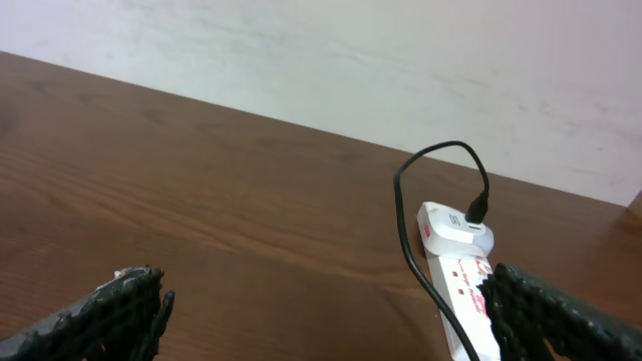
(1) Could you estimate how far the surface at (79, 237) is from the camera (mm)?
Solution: 293mm
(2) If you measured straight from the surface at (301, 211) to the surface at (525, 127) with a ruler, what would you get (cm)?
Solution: 45.8cm
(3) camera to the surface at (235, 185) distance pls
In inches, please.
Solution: 16.0in
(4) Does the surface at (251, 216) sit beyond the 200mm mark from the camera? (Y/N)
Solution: Y
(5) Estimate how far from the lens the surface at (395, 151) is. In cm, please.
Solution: 58.9cm
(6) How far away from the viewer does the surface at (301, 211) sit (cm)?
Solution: 38.9cm
